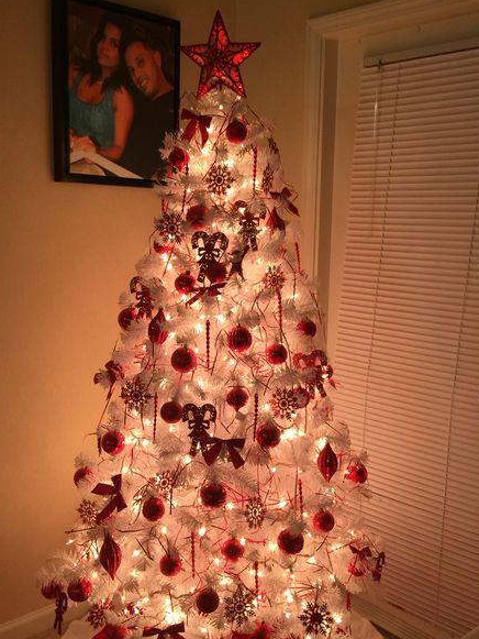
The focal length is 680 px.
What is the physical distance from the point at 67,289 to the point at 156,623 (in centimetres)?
121

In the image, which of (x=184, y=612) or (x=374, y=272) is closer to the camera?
(x=184, y=612)

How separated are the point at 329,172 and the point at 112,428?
1.35m

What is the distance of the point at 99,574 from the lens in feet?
6.87

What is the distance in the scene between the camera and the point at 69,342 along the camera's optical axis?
2.57m

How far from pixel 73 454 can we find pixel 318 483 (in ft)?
3.48

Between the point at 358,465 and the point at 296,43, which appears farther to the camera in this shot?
the point at 296,43

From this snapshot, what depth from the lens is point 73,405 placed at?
2.61m

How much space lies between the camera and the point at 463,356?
235 cm

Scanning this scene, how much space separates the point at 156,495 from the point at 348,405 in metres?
1.01

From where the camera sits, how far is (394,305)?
2.55 m

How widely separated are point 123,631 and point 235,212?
132 centimetres

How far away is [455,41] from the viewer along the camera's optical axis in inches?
93.0

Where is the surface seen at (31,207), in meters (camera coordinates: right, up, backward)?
(-0.73, 0.39, -2.40)

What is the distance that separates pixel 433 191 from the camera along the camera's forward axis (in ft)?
7.93

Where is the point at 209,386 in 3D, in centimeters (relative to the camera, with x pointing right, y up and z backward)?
(-9, -20, -198)

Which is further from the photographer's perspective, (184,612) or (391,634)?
(391,634)

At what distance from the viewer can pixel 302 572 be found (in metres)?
2.14

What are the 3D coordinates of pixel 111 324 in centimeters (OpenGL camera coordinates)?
(-51, -2, -269)

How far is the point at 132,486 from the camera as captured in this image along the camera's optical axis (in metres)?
2.07

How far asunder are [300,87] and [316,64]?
108mm
